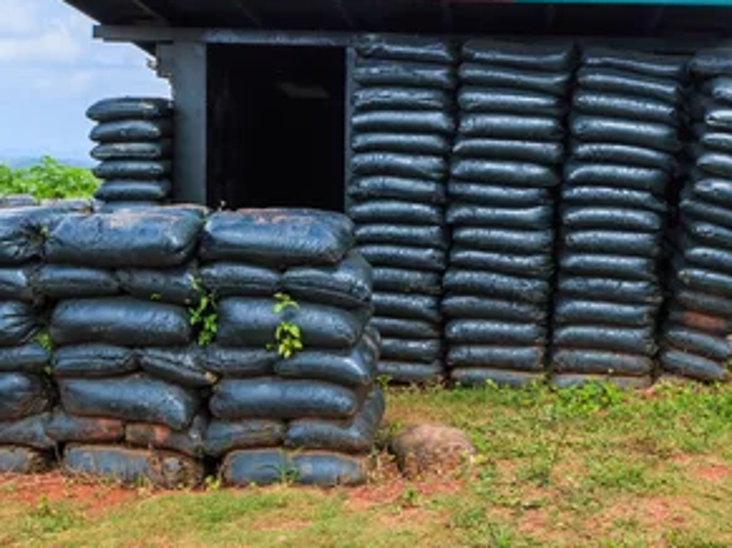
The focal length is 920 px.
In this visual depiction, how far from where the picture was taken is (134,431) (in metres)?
5.51

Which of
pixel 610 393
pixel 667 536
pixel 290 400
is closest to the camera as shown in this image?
pixel 667 536

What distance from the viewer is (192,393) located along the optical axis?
546 centimetres

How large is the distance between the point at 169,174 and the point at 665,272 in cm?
443

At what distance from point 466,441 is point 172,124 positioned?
4326 mm

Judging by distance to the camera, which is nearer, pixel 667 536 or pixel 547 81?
pixel 667 536

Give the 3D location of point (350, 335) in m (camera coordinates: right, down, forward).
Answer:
(-0.07, 0.34, 5.26)

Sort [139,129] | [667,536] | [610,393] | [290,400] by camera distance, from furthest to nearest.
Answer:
[139,129] → [610,393] → [290,400] → [667,536]

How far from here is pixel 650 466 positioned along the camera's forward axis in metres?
5.46

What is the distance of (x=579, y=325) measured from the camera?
23.7ft

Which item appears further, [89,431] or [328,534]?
[89,431]

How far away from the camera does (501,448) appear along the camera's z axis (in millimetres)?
5775

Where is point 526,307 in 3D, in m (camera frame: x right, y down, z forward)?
(1.28, 0.27, 7.25)

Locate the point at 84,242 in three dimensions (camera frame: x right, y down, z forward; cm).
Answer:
(-157, -19, 543)

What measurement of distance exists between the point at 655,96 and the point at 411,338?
2.73 m

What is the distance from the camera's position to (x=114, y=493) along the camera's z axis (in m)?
5.36

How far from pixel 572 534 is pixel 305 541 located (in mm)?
1280

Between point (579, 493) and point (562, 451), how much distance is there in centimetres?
73

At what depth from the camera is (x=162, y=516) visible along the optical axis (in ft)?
16.1

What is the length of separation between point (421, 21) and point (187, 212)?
3168mm

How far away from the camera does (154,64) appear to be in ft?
29.0

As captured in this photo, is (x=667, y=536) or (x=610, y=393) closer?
(x=667, y=536)

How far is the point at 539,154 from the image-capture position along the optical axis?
707cm
